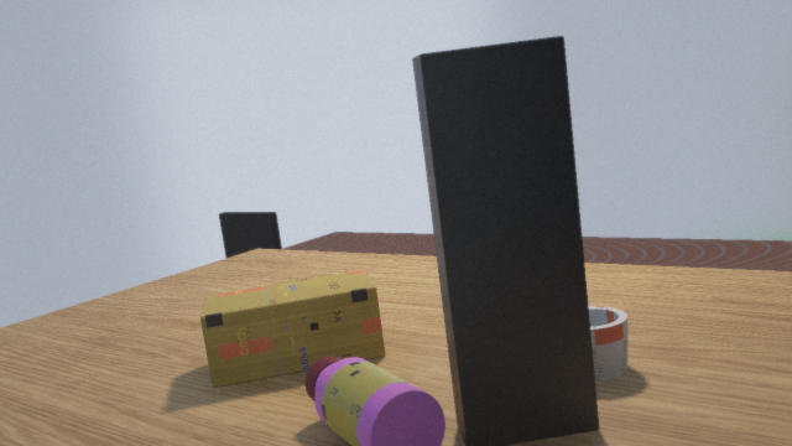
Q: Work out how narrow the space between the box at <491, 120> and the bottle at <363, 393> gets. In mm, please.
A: 11 millimetres
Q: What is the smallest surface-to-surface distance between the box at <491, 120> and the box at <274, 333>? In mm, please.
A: 139 millimetres
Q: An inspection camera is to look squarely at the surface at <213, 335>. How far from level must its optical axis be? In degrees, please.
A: 0°
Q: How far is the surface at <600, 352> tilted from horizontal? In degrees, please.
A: 86°
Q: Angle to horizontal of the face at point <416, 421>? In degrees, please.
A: 90°
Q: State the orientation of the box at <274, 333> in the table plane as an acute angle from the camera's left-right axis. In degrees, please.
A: 10°
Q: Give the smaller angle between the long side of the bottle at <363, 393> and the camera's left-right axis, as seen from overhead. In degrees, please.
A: 61°
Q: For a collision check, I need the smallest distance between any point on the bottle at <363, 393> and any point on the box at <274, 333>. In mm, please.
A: 79 millimetres
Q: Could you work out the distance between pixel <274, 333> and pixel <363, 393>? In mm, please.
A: 168 millimetres
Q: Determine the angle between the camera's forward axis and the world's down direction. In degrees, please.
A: 80°
